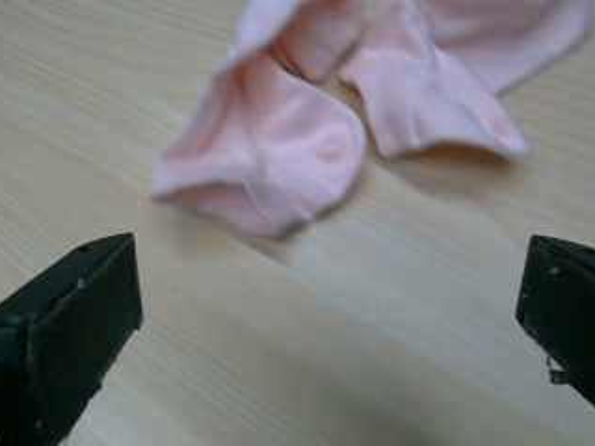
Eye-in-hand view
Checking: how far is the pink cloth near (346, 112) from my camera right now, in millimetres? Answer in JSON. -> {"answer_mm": 200}
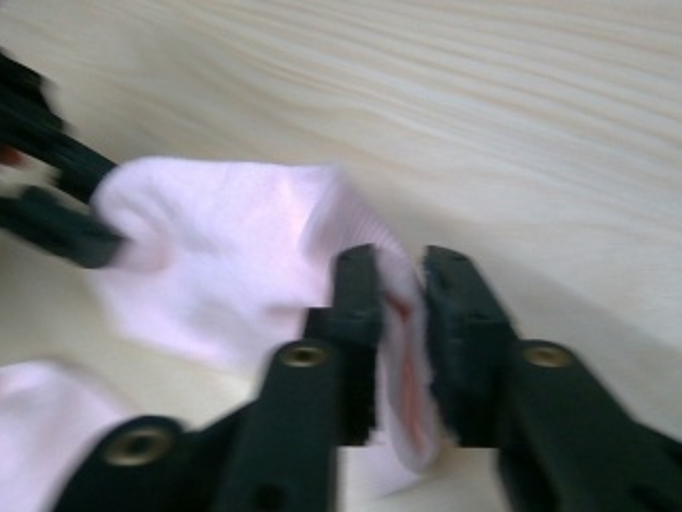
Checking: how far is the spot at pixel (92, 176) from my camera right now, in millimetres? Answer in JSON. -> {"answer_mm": 192}
